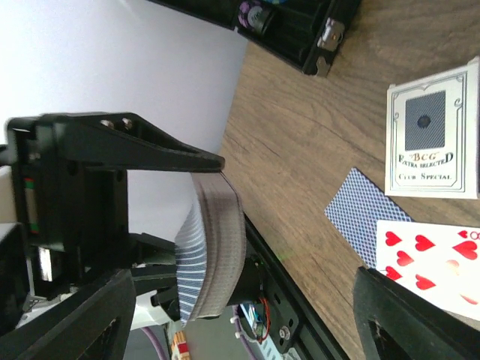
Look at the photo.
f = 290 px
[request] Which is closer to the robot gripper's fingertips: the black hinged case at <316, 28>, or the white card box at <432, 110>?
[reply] the white card box
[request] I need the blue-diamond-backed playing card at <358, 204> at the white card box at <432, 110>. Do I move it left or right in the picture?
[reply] right
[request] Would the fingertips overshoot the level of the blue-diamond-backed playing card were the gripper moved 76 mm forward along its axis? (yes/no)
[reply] no
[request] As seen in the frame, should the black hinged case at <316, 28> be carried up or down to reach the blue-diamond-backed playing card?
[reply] down
